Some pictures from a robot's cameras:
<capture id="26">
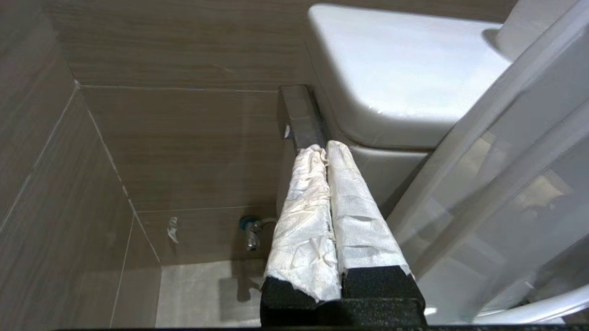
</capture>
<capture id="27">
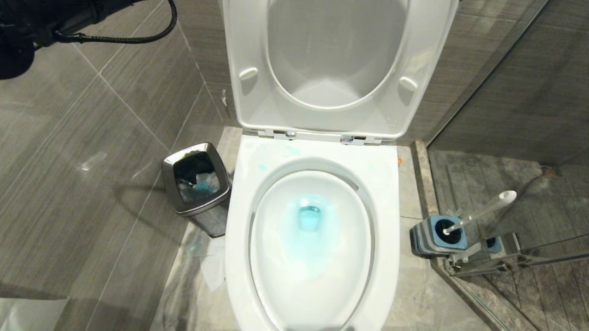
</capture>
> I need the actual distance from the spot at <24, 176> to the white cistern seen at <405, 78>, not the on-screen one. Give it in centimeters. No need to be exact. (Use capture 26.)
approx. 36 centimetres
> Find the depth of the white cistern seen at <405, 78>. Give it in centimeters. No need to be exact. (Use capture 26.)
approx. 21 centimetres
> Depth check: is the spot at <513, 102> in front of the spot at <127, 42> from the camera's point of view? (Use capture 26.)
yep
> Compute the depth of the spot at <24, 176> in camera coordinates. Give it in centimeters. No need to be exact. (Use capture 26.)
approx. 29 centimetres
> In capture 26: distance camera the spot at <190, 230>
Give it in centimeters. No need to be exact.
approx. 73 centimetres
